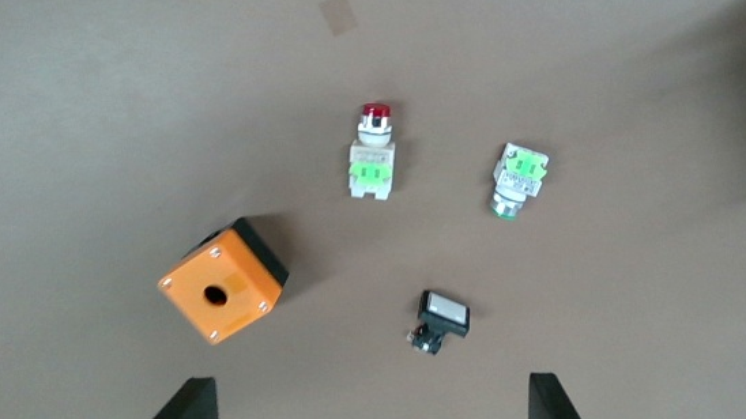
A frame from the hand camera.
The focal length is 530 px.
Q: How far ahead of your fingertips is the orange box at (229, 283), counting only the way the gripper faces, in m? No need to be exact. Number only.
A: 0.29
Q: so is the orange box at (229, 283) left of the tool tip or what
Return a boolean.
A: True
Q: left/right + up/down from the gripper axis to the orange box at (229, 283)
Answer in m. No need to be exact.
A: left by 0.15; down by 0.05
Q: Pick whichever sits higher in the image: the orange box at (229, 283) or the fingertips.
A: The orange box at (229, 283)
